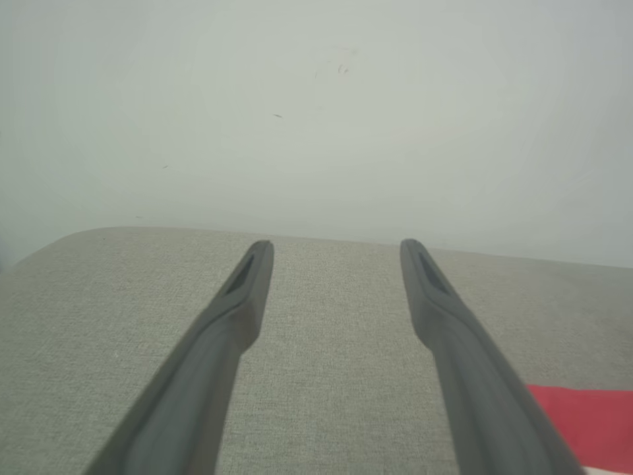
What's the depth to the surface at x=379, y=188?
Somewhere near 0.635 meters.
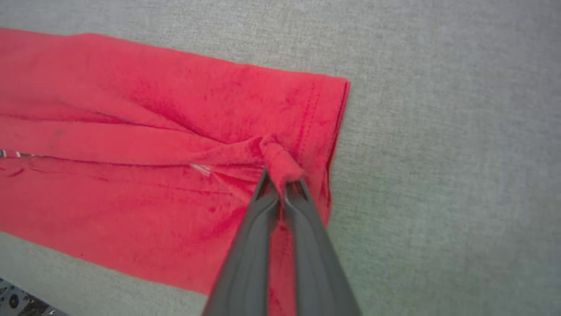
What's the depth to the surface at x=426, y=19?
Somewhere near 0.125 meters.
